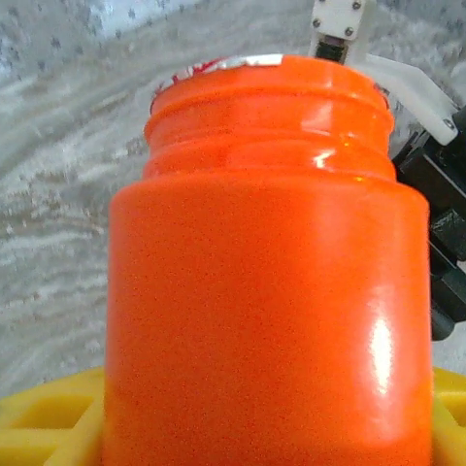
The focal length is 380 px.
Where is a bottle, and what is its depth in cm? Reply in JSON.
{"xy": [270, 282], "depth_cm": 4.3}
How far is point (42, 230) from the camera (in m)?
0.325
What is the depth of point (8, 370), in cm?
25.6
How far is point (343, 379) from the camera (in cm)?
4.4
